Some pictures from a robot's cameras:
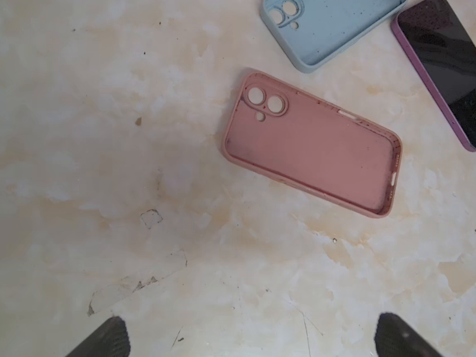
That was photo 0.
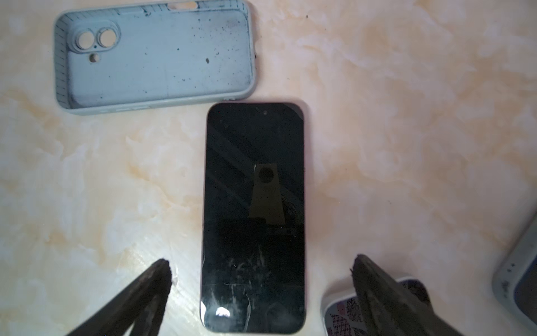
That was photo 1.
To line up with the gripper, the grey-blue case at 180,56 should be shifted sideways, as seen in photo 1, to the right.
